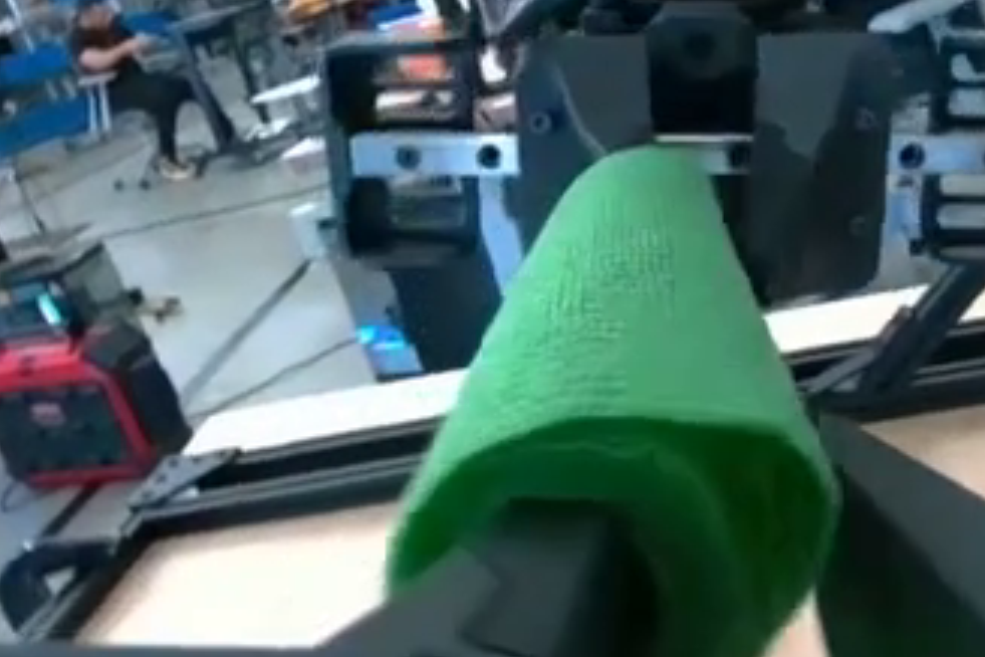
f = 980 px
What vertical correction in the tool frame aligns the tool tip with the roll at 628,393, in cm? -> up: 1.8 centimetres
Which way to the roll at 628,393 from the tool tip, left or right? -> left
